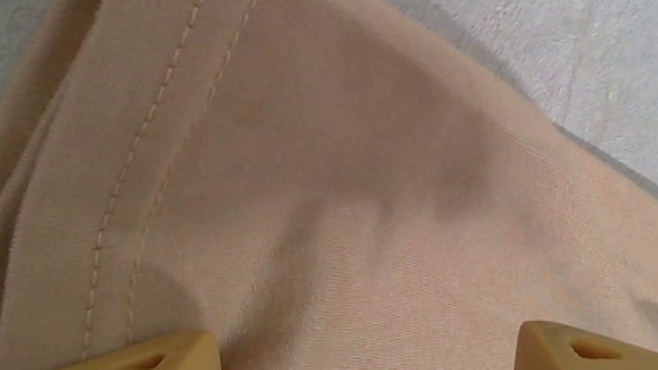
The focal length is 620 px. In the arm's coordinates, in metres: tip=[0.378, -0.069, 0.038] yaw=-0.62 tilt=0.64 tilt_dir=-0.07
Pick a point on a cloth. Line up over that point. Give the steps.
Cloth: at (332, 147)
Spot straight below the gripper: (310, 310)
Gap right in the image ≈ 0.004 m
Gap up in the image ≈ 0.029 m
Image right, in the arm's axes = (cos(yaw), sin(yaw)) = (cos(-0.62), sin(-0.62)) = (0.814, -0.581)
Image up, in the arm's axes = (-sin(yaw), cos(yaw)) = (0.581, 0.814)
Move = gap right · image right + gap up · image up = 0.004 · (0.814, -0.581) + 0.029 · (0.581, 0.814) = (0.020, 0.021) m
Goal = tip + move = (0.378, -0.069) + (0.020, 0.021) = (0.398, -0.048) m
Length of the move = √(0.020² + 0.021²) = 0.029 m
Lined up to begin with (within 0.02 m)? 0.029 ≥ 0.02, so no
